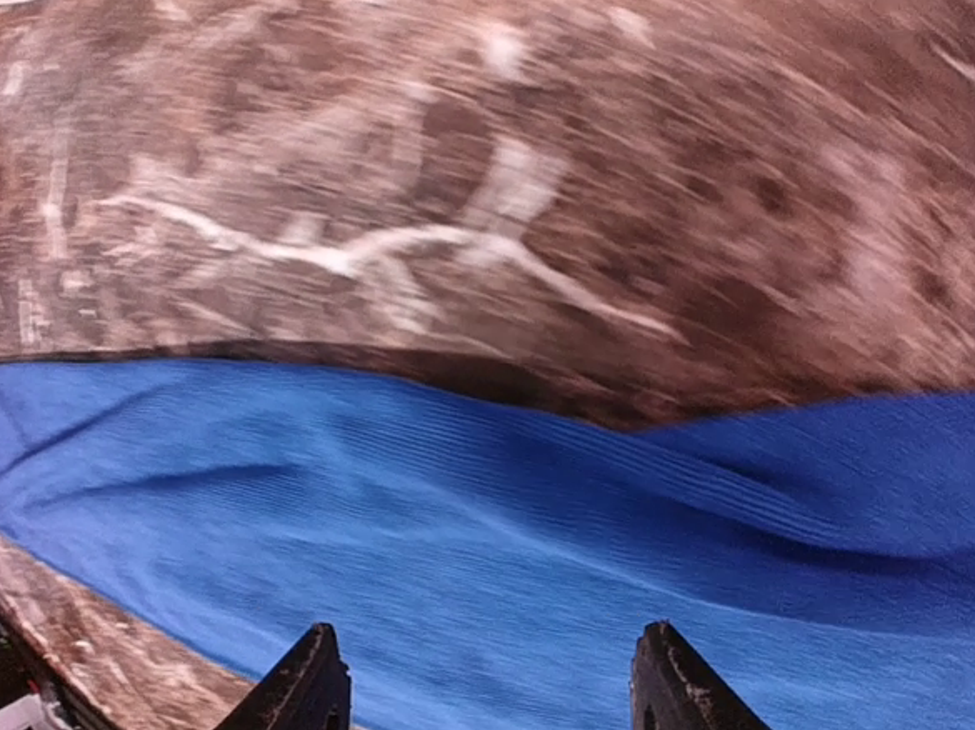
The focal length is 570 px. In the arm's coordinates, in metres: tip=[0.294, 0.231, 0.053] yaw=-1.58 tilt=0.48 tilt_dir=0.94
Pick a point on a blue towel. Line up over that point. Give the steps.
Blue towel: pixel (490, 554)
Going straight down, the gripper lands at: (558, 551)
Offset right in the image ≈ -0.019 m
Offset up in the image ≈ -0.005 m
Image right, in the arm's axes = (cos(yaw), sin(yaw)) = (cos(-1.58), sin(-1.58)) = (-0.009, -1.000)
Image up, in the arm's axes = (-sin(yaw), cos(yaw)) = (1.000, -0.009)
Move = offset right × image right + offset up × image up = -0.019 × (-0.009, -1.000) + (-0.005) × (1.000, -0.009) = (-0.005, 0.019) m
Goal = tip + move = (0.294, 0.231) + (-0.005, 0.019) = (0.289, 0.250) m
Distance to move = √((-0.005)² + 0.019²) = 0.01965 m
Lined up before the move (within 0.02 m)? 0.01965 < 0.02, so yes
